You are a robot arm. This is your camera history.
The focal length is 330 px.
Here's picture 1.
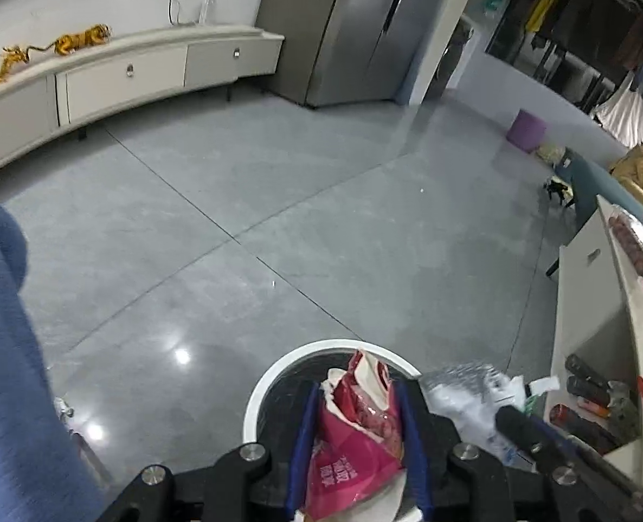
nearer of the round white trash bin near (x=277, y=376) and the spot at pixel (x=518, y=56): the round white trash bin near (x=277, y=376)
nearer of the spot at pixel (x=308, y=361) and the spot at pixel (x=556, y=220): the spot at pixel (x=308, y=361)
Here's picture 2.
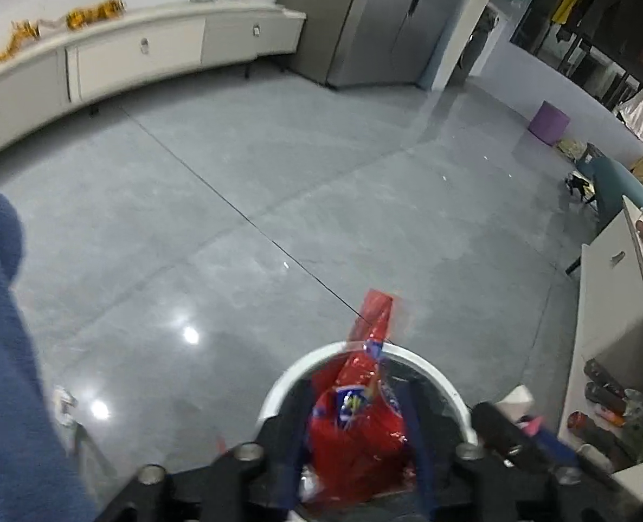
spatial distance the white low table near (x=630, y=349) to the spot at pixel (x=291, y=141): 1.23 m
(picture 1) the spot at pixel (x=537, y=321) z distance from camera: 0.94 m
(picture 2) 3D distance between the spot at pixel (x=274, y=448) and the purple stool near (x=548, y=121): 3.35 m
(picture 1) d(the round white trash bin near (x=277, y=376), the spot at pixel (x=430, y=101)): 3.09 m
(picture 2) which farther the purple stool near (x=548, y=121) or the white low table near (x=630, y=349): the purple stool
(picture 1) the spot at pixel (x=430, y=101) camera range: 2.76 m
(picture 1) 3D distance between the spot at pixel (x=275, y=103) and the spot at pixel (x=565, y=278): 1.63 m
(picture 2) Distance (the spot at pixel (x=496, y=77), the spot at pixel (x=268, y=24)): 2.69 m
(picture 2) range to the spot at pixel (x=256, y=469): 0.07 m
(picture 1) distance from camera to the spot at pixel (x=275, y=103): 1.70 m
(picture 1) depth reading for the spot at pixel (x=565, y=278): 0.88 m
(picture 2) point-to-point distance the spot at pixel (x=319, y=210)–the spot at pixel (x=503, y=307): 0.60 m
